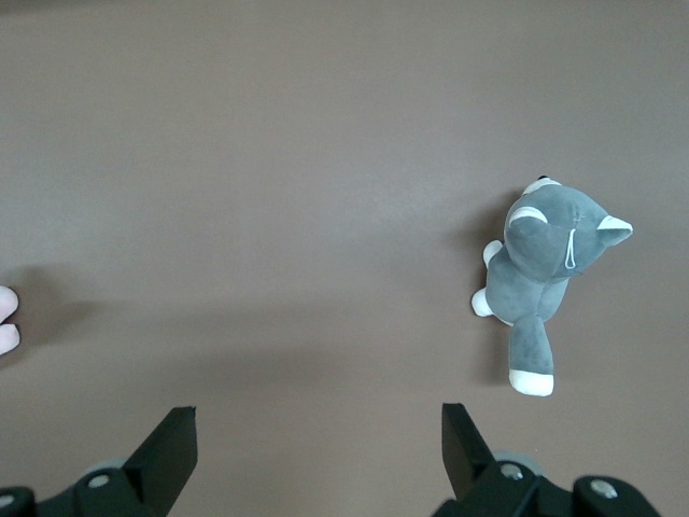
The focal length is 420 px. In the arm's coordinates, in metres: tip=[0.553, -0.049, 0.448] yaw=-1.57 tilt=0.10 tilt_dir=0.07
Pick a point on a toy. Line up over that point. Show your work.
Toy: pixel (558, 231)
Spot straight below the gripper: (339, 294)
Error right in the image ≈ 0.249 m
Error up in the image ≈ 0.083 m
Image right, in the arm's axes = (cos(yaw), sin(yaw)) = (cos(-1.57), sin(-1.57)) = (0.001, -1.000)
Image up, in the arm's axes = (-sin(yaw), cos(yaw)) = (1.000, 0.001)
Move = error right × image right + error up × image up = 0.249 × (0.001, -1.000) + 0.083 × (1.000, 0.001) = (0.083, -0.249) m
Goal = tip + move = (0.553, -0.049) + (0.083, -0.249) = (0.636, -0.298) m
Distance to move = √(0.083² + (-0.249)²) = 0.262 m
Lined up before moving (within 0.02 m)? 0.262 ≥ 0.02, so no
